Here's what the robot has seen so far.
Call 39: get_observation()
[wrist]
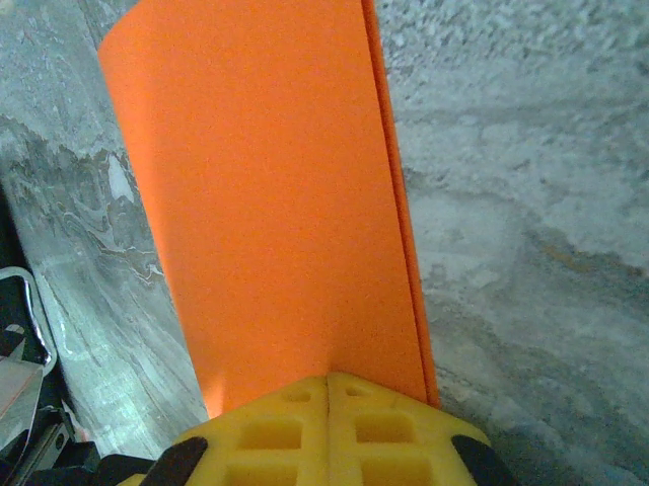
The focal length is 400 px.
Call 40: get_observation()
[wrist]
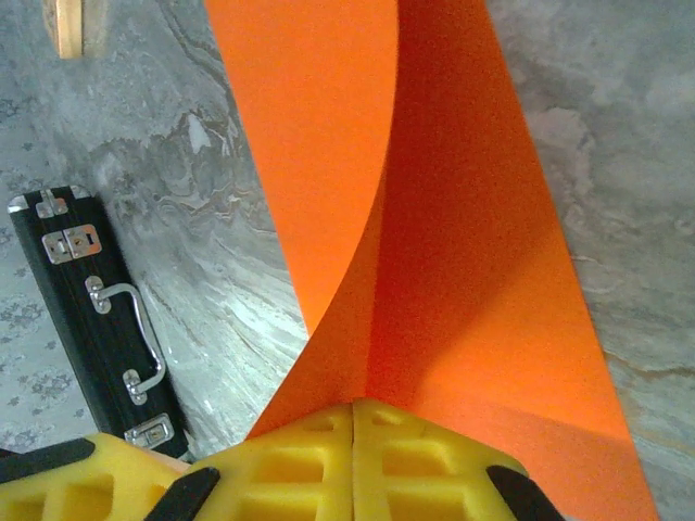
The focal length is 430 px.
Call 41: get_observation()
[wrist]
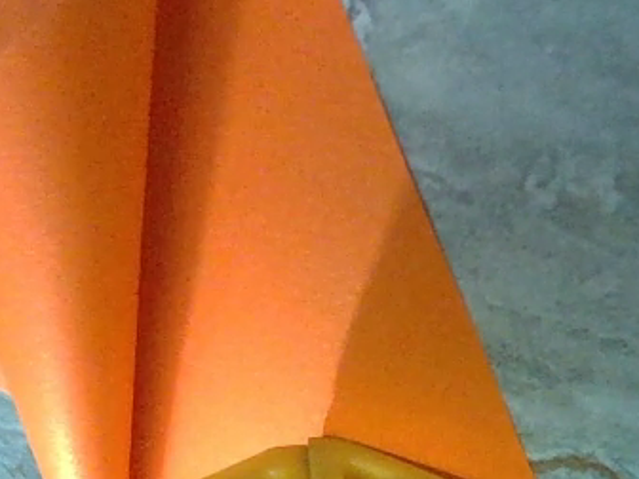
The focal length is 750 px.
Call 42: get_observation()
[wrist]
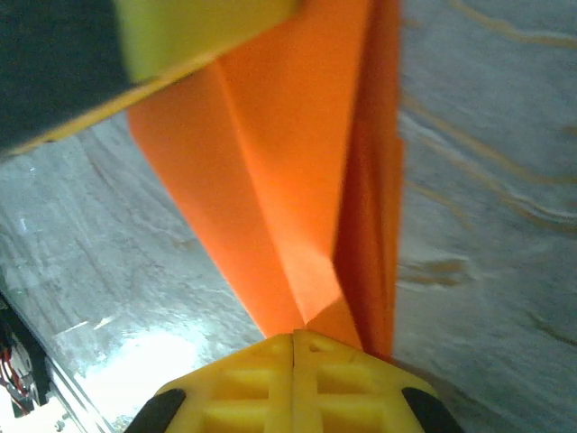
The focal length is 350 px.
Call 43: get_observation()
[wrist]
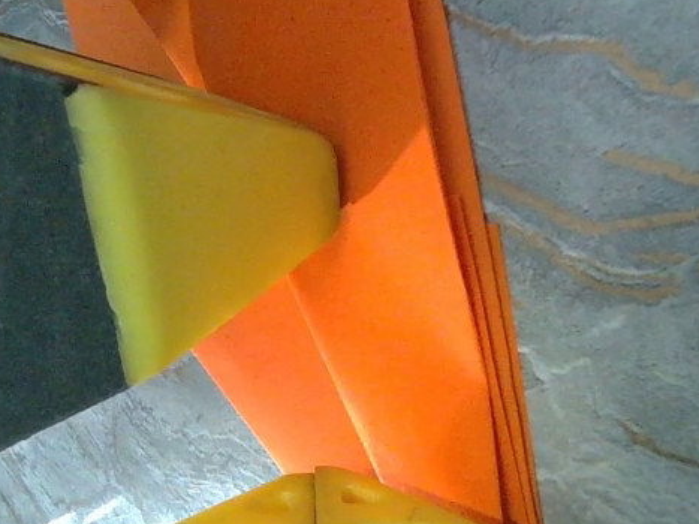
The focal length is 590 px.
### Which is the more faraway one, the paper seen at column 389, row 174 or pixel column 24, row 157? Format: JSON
{"value": "paper seen at column 389, row 174"}

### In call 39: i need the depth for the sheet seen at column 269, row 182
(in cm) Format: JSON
{"value_cm": 8.8}

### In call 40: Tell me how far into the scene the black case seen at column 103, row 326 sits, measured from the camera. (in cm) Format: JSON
{"value_cm": 38.8}

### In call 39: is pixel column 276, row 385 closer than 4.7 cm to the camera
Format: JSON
{"value": false}

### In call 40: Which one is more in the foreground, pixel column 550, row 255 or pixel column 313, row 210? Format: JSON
{"value": "pixel column 550, row 255"}

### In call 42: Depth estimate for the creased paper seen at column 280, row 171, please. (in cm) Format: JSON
{"value_cm": 8.5}

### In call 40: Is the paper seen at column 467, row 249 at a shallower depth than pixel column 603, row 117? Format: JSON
{"value": false}

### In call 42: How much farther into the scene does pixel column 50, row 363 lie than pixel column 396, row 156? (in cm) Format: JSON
{"value_cm": 23.0}

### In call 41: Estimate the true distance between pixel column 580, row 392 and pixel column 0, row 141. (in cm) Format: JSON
{"value_cm": 6.5}

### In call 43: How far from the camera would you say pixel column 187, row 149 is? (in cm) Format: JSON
{"value_cm": 6.7}

